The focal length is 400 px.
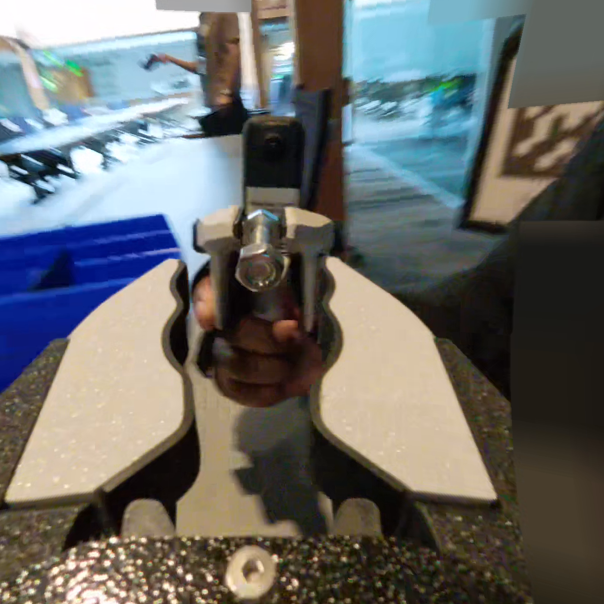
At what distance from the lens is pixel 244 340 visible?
0.792ft

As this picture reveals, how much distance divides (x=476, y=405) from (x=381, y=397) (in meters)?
0.02

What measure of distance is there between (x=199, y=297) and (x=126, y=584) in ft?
0.57

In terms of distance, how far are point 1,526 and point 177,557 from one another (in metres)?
0.03

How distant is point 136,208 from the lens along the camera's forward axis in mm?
1007

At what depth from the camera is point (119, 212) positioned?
3.192 feet

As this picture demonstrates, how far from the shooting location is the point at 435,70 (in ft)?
12.57

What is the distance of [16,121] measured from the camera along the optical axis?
4408 millimetres

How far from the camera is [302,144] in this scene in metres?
0.29

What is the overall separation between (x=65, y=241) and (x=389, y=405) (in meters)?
0.55

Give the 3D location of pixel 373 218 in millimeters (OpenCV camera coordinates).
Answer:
(524, -639, 3170)

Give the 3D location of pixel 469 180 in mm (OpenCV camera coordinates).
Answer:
(287, -214, 746)

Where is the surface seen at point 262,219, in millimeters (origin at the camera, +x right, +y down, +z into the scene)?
(-17, -34, 166)

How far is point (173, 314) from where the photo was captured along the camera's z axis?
97mm

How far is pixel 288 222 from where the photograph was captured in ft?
0.54

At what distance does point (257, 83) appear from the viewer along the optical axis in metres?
4.91

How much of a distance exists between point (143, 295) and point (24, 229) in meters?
1.04
